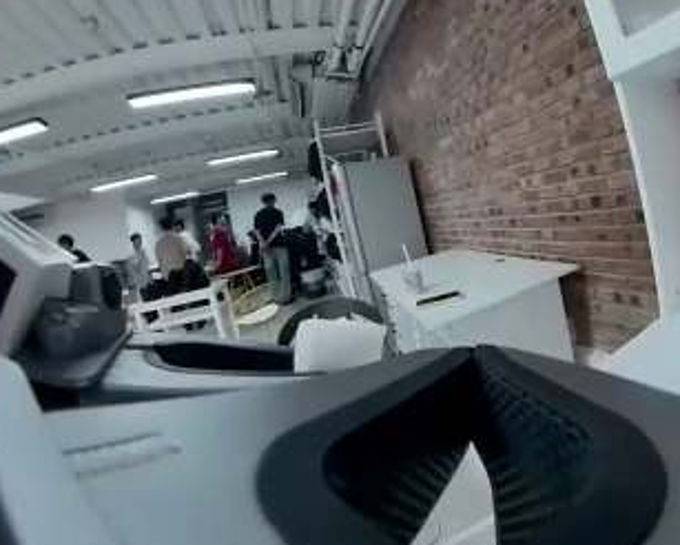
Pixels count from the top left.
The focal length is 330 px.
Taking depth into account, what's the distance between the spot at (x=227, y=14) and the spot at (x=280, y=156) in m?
2.22 m

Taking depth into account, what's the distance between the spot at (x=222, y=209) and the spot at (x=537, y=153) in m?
4.19 m

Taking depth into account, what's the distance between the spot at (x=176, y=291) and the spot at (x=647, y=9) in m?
3.44 m

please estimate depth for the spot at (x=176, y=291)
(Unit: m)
3.08 m

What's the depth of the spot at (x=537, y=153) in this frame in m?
1.03 m

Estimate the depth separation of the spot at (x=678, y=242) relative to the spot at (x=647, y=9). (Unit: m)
0.18 m

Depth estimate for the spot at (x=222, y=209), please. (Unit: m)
4.54 m

